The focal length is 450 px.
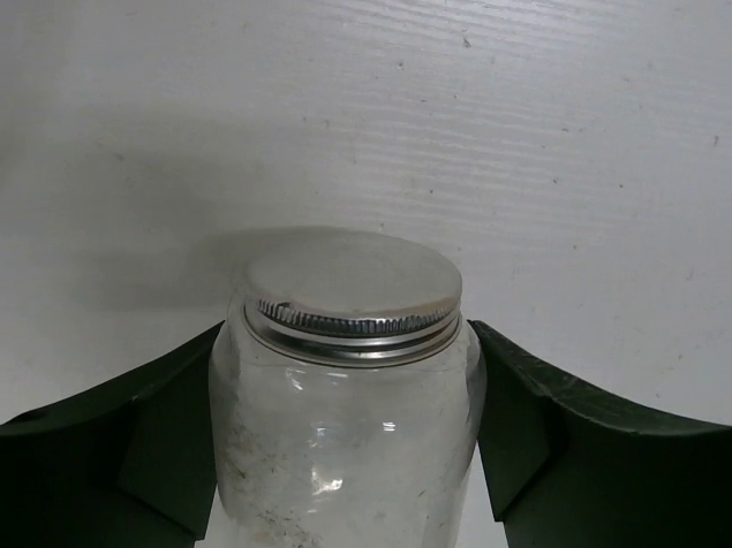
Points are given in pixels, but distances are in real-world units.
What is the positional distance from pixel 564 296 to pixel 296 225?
0.340 feet

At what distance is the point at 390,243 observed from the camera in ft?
0.423

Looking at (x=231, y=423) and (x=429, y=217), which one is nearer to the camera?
(x=231, y=423)

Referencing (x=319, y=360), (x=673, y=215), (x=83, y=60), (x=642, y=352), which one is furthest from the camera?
(x=642, y=352)

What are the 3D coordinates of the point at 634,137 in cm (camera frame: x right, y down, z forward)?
(9.0, -4.6, 15.0)

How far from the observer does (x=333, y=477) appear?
3.77 inches

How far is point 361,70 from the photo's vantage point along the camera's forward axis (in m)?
0.133

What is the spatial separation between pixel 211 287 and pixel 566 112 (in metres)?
0.130

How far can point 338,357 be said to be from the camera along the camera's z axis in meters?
0.092

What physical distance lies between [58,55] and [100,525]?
12.0 cm

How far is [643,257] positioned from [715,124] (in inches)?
1.94

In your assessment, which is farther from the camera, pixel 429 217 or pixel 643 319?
pixel 643 319

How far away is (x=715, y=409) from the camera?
0.203 metres

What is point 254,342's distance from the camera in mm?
97

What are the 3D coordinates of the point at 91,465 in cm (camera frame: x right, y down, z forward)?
(-4.2, 3.0, 6.9)

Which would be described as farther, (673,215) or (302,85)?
(673,215)

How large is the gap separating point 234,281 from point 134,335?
0.136ft

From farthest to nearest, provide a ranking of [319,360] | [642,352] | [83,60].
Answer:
[642,352] → [83,60] → [319,360]

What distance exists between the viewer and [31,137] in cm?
13.0

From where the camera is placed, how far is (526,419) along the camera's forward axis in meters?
0.088

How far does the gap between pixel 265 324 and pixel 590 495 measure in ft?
0.215

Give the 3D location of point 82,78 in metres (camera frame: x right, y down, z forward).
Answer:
(-0.079, -0.055, 0.126)

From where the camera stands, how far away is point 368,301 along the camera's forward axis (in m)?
0.094
